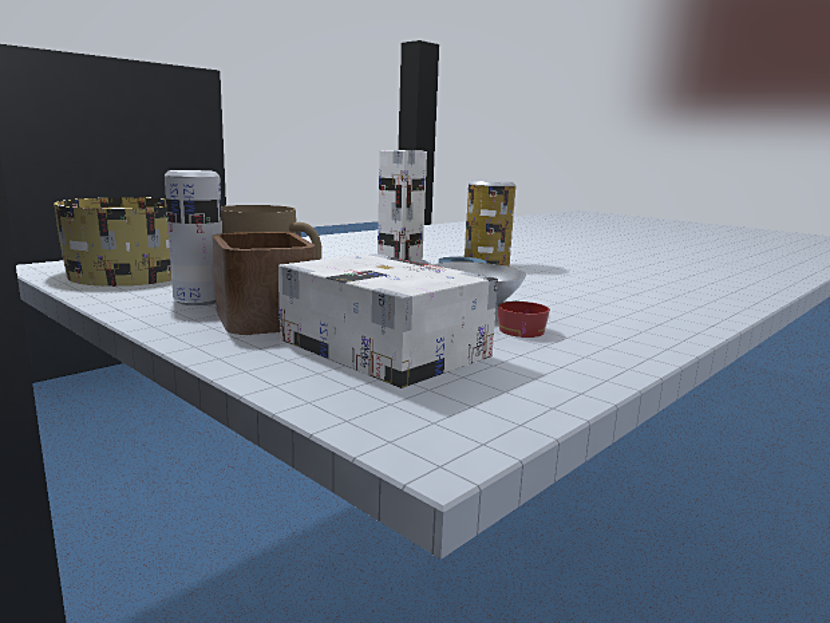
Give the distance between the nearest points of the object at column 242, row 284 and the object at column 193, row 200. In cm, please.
1.2
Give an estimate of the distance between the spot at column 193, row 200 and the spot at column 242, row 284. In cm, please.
13.0
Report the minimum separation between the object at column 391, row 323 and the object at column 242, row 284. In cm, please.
1.2
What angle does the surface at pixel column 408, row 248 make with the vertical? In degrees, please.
0
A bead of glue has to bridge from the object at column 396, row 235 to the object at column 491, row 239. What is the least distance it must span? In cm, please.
6.1
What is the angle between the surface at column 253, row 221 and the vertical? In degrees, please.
1
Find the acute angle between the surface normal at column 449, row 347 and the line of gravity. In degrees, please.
90
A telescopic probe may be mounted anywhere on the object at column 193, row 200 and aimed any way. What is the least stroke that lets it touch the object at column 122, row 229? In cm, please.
7.5
